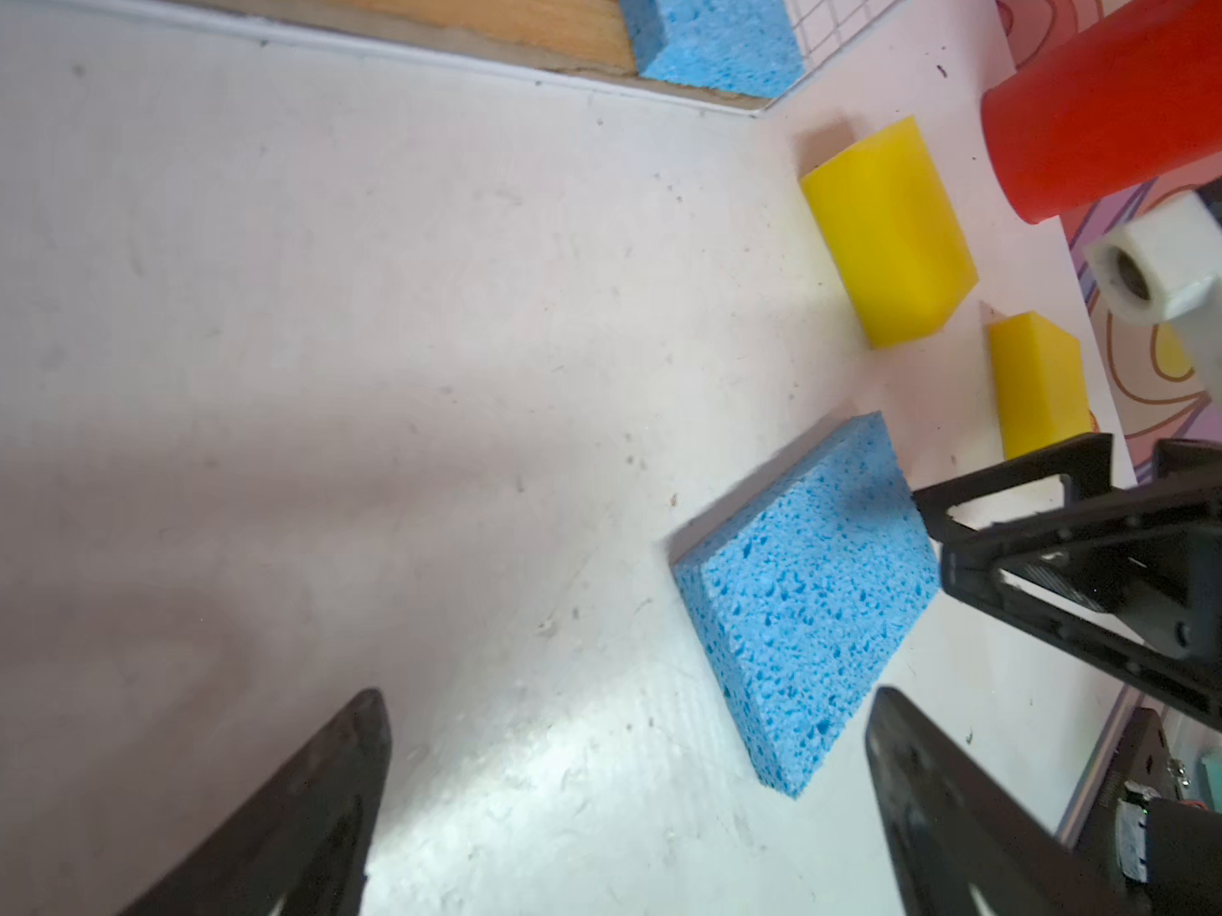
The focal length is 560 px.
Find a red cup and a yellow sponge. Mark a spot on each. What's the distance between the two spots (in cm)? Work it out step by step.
Red cup: pixel (1199, 69), depth ≈ 33.1 cm
Yellow sponge: pixel (875, 195), depth ≈ 24.3 cm
Gap across the image ≈ 25.1 cm
Depth gap = 33.1 − 24.3 = 8.8 cm
Total distance = √(gap across the image² + depth gap²) = √(25.1² + 8.8²) = 26.6 cm
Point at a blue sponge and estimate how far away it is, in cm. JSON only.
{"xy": [808, 586], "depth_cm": 19.1}
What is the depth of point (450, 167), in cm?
15.6
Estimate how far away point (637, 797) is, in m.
0.155
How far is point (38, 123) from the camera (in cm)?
10.7
